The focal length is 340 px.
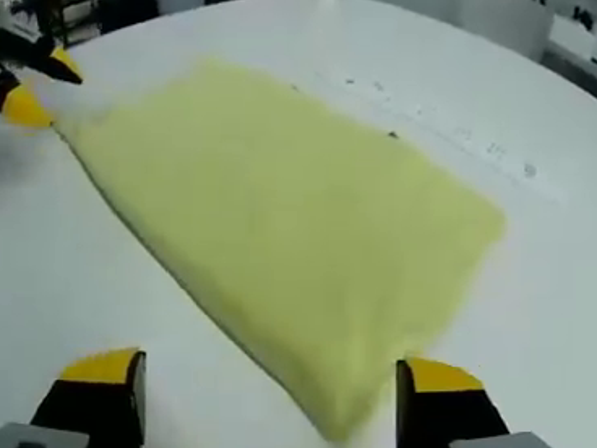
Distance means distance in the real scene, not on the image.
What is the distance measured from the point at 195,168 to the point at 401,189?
15.5cm

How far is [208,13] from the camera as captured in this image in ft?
1.95

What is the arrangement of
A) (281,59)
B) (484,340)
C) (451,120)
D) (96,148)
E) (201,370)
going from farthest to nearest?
(281,59) → (451,120) → (96,148) → (484,340) → (201,370)

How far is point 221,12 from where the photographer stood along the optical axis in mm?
605

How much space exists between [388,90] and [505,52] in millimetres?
512

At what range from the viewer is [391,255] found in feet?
0.69

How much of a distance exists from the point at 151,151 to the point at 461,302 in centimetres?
25.1

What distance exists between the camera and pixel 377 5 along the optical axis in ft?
2.51

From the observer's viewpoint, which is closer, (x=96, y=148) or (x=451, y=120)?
(x=96, y=148)

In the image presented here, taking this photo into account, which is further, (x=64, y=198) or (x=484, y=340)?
(x=64, y=198)

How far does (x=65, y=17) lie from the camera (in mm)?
2880

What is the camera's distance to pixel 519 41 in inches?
67.56

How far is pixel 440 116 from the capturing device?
349mm

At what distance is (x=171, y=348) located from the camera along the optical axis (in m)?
0.16

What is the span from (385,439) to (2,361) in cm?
21.2

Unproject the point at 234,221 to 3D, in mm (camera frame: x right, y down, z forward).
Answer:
(-40, -1, 214)

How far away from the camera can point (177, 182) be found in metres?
0.23

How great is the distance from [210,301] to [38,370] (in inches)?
4.31

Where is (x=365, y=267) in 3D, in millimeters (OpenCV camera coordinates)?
(40, 26, 202)

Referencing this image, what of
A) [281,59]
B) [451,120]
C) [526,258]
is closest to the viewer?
[526,258]

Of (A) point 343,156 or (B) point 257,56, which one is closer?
(A) point 343,156

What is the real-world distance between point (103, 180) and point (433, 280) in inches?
9.56

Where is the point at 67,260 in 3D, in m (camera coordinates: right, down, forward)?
(-0.149, 0.026, 0.186)
